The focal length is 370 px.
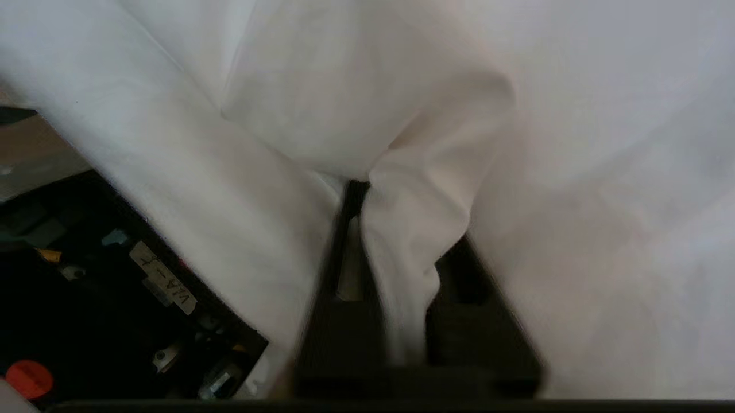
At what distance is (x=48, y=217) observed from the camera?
1.376ft

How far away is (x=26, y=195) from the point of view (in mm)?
414
